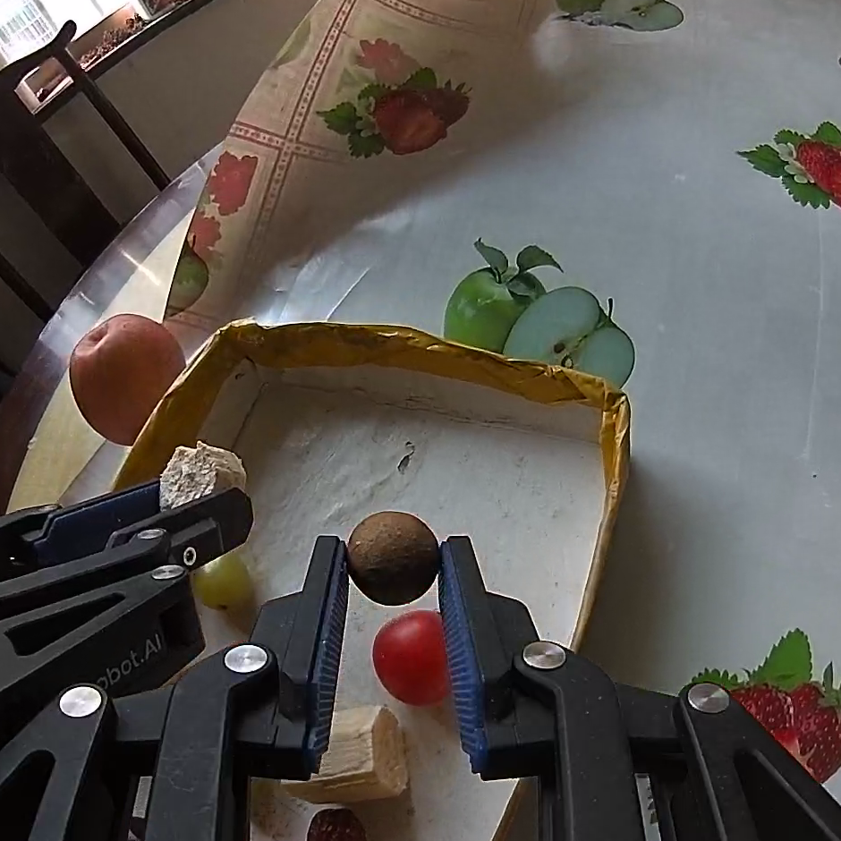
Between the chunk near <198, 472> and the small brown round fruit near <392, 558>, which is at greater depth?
chunk

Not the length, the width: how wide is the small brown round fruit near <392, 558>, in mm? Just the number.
20

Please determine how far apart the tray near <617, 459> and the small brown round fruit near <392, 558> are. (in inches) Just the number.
3.5

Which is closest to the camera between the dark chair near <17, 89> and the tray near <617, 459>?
tray

